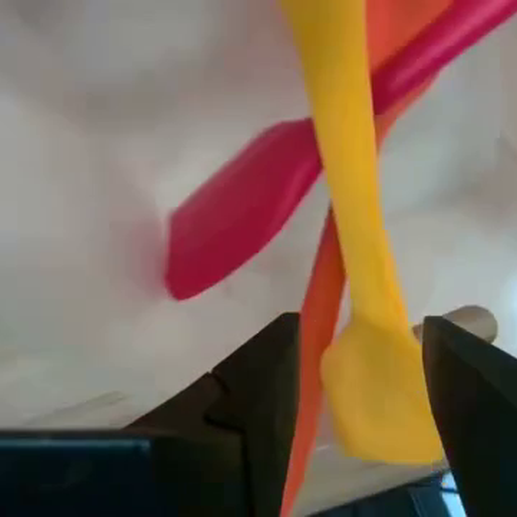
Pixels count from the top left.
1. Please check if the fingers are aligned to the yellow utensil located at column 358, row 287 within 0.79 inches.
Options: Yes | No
Yes
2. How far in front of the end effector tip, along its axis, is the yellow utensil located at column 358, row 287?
1.3 centimetres
